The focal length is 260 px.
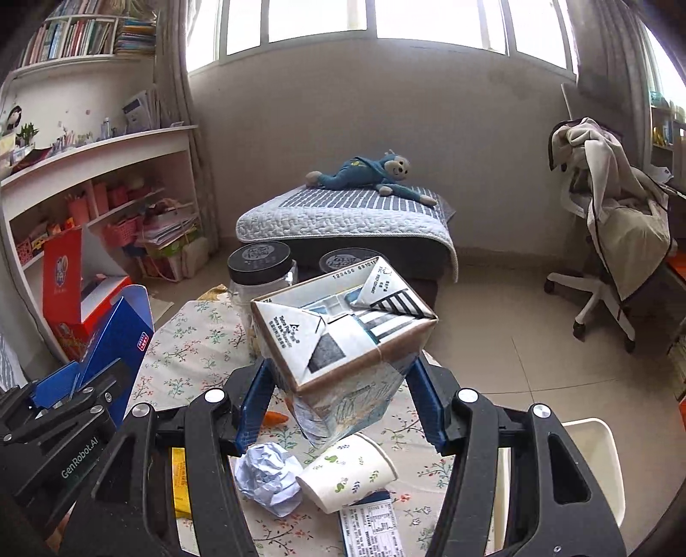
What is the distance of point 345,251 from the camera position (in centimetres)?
37.0

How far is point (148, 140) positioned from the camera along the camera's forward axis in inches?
29.80

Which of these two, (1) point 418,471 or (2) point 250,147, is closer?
(1) point 418,471

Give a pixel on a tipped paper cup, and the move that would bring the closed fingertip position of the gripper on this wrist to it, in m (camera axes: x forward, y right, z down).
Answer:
(346, 471), offset (0.070, 0.002, 0.141)

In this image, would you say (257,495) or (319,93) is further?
(319,93)

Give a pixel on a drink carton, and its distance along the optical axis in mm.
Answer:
(343,338), 82 mm

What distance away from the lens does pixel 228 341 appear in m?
0.427

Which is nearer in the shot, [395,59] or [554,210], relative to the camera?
[395,59]

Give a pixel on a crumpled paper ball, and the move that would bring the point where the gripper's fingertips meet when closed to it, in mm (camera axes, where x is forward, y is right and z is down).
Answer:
(267, 477), offset (53, -69, 140)

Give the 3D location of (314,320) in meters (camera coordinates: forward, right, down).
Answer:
(0.086, -0.010, 0.013)

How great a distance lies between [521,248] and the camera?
1.104 m

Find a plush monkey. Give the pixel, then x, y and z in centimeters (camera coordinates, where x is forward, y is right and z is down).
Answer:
(365, 171), at (83.8, 7.5, -36.6)

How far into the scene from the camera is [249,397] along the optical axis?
0.079 meters

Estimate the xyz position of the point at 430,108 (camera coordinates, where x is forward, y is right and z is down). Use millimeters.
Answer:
(893, 363, -719)

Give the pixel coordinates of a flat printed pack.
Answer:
(373,531)

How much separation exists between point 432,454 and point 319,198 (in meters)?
0.712

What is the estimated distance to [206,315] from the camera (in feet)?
1.588

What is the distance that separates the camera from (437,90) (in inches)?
33.20

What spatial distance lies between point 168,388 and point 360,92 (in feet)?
3.880

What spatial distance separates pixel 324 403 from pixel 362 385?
0.046ft

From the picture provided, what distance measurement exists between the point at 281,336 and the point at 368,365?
0.029 meters

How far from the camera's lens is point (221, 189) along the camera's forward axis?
1.244 m
